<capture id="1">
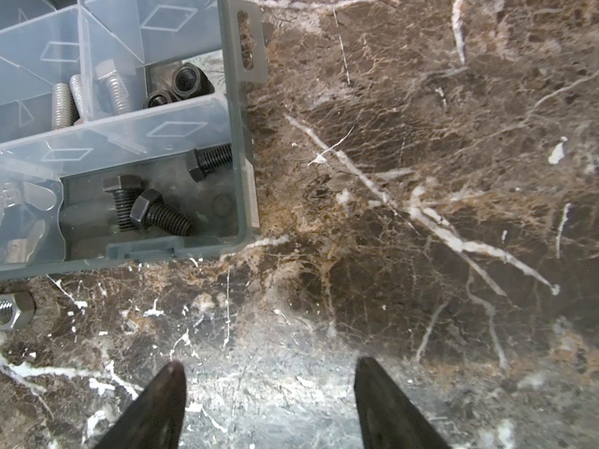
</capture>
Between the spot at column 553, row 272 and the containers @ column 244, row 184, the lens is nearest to the containers @ column 244, row 184.
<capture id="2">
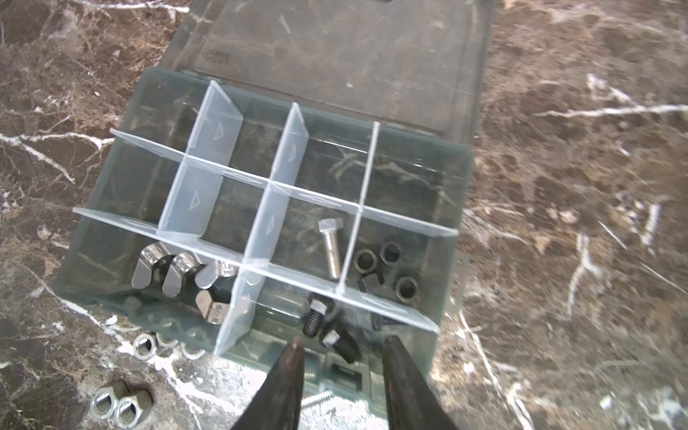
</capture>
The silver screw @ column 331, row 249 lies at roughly 0.216 m from the camera.
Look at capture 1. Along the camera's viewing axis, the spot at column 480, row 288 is 0.164 m out.
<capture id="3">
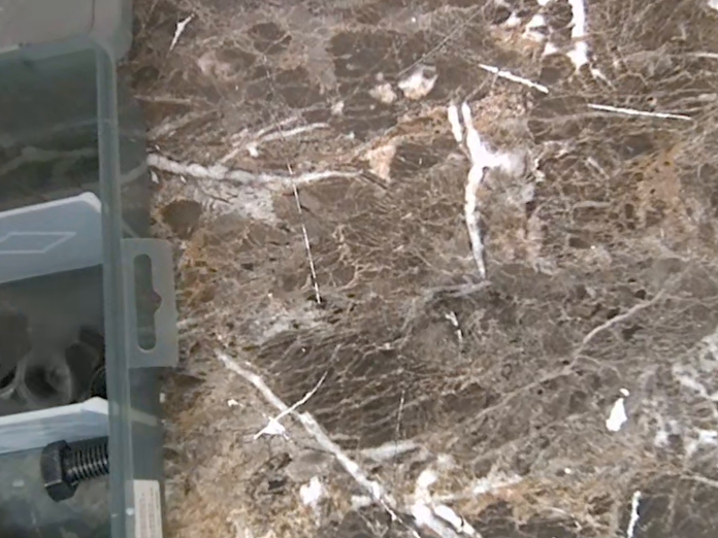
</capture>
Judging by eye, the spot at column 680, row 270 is 0.260 m from the camera.
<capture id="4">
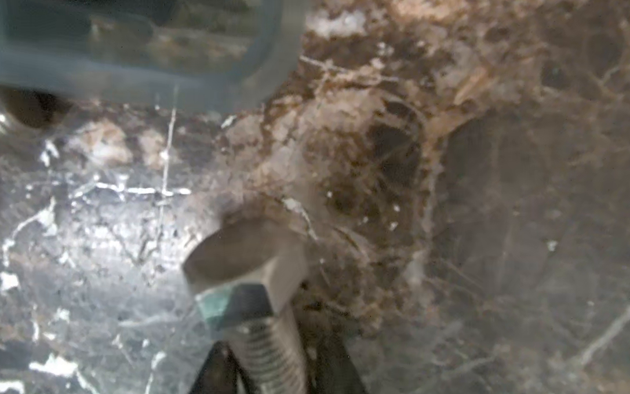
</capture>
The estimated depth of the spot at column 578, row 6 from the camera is 0.085 m.
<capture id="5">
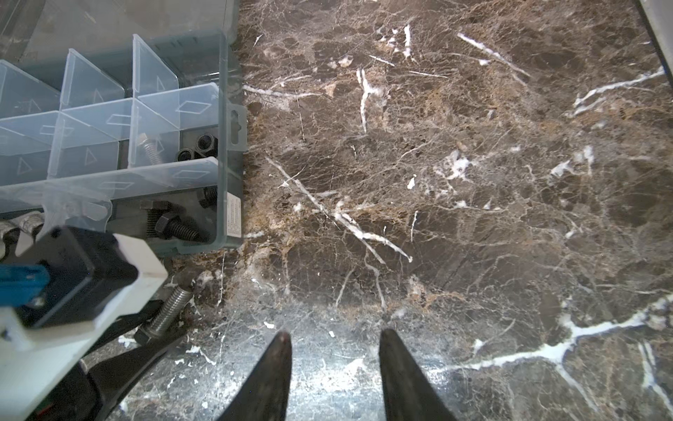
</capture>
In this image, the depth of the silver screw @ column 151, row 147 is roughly 0.216 m.
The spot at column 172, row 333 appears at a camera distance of 0.207 m.
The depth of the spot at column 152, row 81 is 0.229 m.
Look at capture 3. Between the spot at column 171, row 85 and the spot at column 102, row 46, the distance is 0.050 m.
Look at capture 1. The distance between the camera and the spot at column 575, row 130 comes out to 0.164 m.
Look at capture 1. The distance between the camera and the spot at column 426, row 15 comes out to 0.174 m.
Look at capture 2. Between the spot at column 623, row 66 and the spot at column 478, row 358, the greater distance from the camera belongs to the spot at column 623, row 66.
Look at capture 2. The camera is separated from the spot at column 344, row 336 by 0.206 m.
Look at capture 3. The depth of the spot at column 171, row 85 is 0.309 m.
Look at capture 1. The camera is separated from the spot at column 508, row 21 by 0.170 m.
